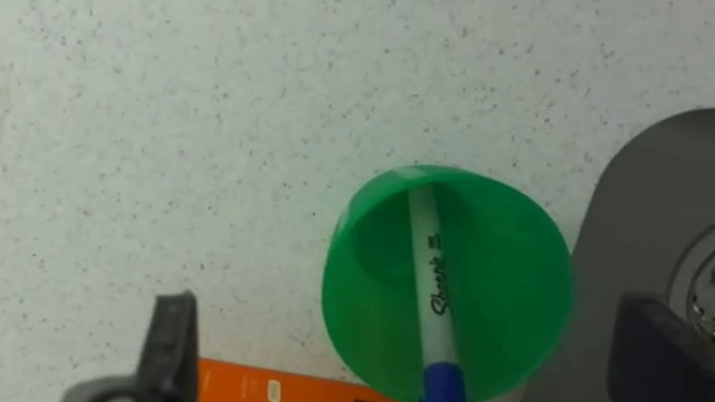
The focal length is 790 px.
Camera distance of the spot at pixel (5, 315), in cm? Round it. 33 centimeters
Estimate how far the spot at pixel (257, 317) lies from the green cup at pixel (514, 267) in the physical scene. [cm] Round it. 12 centimeters
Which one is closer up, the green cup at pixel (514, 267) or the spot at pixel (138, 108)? the green cup at pixel (514, 267)
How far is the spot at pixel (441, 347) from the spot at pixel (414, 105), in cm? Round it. 10 centimeters
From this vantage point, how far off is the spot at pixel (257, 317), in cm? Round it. 34 centimeters
